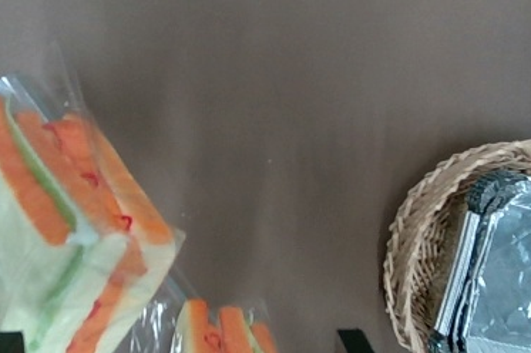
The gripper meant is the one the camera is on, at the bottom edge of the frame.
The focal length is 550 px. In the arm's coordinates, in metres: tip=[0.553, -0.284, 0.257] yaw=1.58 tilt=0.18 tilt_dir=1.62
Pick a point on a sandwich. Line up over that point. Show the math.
Sandwich: at (73, 248)
Spot straight below the gripper: (144, 178)
Offset right in the picture ≈ -0.030 m
Offset up in the picture ≈ 0.025 m, ignoring height (the point only appears below the landing spot because of the viewpoint)
Picture right, in the arm's axes = (cos(yaw), sin(yaw)) = (cos(1.58), sin(1.58)) = (-0.009, 1.000)
Picture up, in the arm's axes = (-sin(yaw), cos(yaw)) = (-1.000, -0.009)
Move = offset right × picture right + offset up × picture up = -0.030 × (-0.009, 1.000) + 0.025 × (-1.000, -0.009) = (-0.025, -0.030) m
Target = tip + move = (0.553, -0.284) + (-0.025, -0.030) = (0.528, -0.314) m
Length of the move = √((-0.025)² + (-0.030)²) = 0.039 m
Lined up before the move (within 0.02 m)? 0.039 ≥ 0.02, so no
